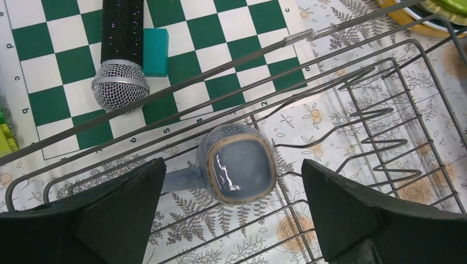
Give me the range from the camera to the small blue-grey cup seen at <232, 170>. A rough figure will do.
0.15 m.
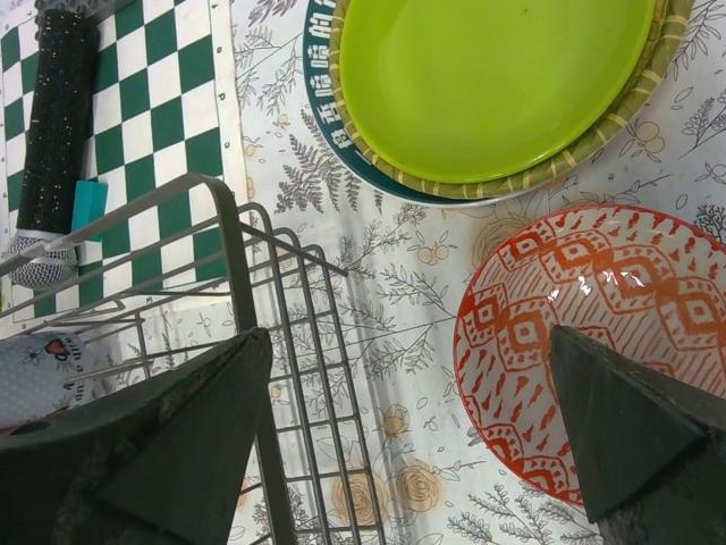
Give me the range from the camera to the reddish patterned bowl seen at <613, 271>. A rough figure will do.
0.22 m.
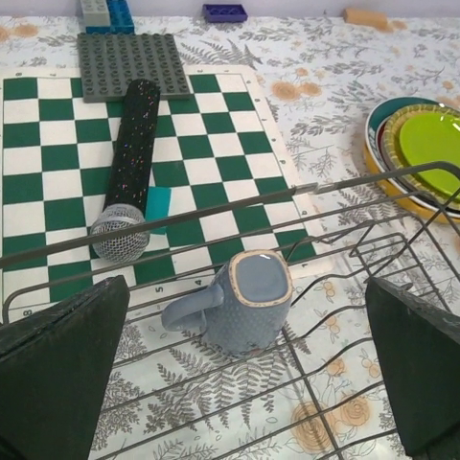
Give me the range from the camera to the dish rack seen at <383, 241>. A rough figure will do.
0.46 m.
